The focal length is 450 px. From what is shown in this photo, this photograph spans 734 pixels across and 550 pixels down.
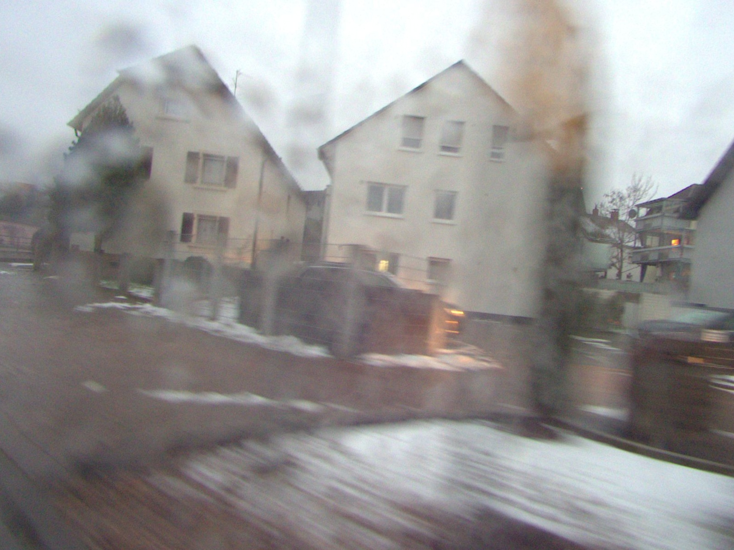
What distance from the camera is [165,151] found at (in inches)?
814

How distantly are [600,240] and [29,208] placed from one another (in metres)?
60.8

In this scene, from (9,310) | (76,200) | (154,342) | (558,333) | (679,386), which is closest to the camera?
(558,333)

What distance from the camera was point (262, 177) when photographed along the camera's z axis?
20.8 m

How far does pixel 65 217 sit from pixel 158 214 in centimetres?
384

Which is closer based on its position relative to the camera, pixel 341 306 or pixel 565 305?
pixel 565 305

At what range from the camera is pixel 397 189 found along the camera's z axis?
65.8 ft

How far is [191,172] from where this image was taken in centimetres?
2059

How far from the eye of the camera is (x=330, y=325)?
7.61 metres

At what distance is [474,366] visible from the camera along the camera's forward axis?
330 inches

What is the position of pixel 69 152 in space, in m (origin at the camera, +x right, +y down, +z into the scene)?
(-11.14, -4.43, 17.88)

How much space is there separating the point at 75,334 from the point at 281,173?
18115 mm

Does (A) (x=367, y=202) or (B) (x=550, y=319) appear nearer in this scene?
(B) (x=550, y=319)

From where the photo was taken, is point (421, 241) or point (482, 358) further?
point (421, 241)

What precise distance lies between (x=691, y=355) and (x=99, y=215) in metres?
19.1

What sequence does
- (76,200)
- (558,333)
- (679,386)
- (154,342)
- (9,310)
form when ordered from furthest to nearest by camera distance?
(76,200) → (9,310) → (154,342) → (679,386) → (558,333)

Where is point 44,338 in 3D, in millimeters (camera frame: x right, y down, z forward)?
(-4740, 911, 6970)

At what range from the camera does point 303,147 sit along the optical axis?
3121mm

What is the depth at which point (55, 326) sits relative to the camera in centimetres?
790

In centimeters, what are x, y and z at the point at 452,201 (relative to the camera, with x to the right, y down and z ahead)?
(379, -312, 1989)

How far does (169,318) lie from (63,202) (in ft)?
35.2

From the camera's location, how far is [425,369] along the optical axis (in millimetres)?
7752

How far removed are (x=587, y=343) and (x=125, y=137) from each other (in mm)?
19585
